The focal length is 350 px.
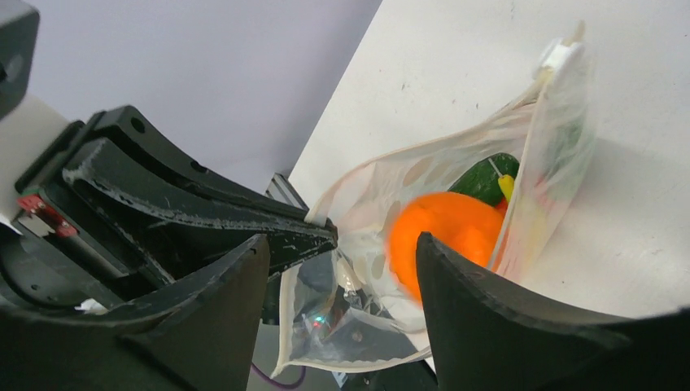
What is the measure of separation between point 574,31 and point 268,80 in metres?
0.460

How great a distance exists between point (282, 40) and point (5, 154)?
1.782 feet

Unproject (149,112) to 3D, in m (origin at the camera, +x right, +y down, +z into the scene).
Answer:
(-0.314, -0.138, 0.558)

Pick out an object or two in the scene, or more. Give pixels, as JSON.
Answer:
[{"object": "orange fruit", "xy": [443, 233]}]

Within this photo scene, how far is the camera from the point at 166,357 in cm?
6.3

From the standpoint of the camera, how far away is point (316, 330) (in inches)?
8.56

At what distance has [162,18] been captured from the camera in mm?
503

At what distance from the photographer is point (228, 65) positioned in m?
0.580

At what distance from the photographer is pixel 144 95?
1.778 ft

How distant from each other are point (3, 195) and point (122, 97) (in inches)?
19.27

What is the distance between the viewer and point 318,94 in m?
0.682

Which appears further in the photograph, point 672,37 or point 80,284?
point 672,37

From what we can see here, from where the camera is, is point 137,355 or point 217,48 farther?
point 217,48

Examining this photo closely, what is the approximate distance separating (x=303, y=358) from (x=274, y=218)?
0.099 m

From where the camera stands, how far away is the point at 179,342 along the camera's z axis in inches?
2.69

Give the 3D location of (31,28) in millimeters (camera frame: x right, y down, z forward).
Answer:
(-109, -59, 121)

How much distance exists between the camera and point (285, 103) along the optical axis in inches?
26.02
